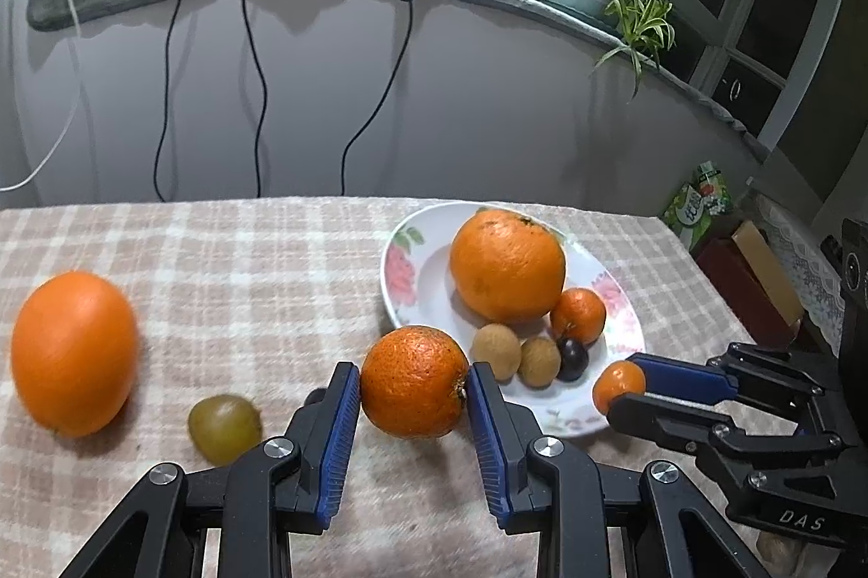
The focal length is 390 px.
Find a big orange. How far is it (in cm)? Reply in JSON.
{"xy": [508, 264], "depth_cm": 21.0}
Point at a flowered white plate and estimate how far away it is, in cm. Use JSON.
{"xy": [419, 293], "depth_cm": 22.9}
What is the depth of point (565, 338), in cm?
22.8
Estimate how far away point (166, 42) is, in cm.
28.7
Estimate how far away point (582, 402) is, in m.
0.197
